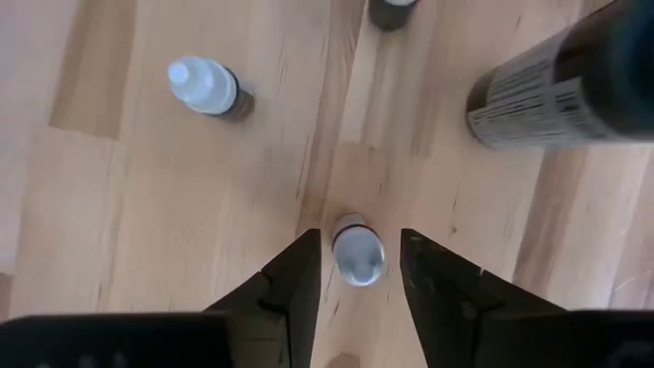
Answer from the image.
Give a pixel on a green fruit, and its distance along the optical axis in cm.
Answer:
Green fruit not visible.
